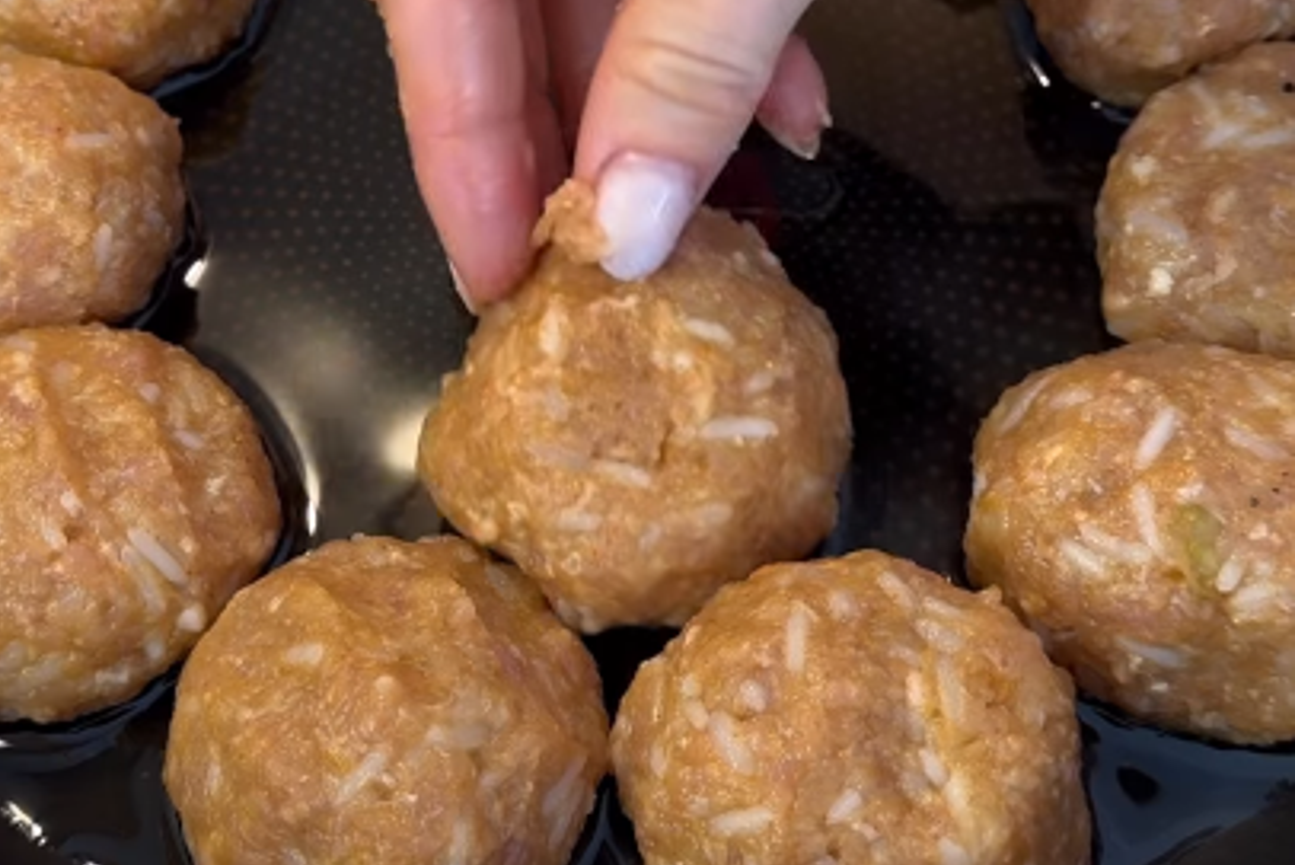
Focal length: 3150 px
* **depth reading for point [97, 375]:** 16.1 inches
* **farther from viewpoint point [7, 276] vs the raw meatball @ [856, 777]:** point [7, 276]
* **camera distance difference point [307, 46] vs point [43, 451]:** 2.7 inches
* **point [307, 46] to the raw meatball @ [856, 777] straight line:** 6.0 inches
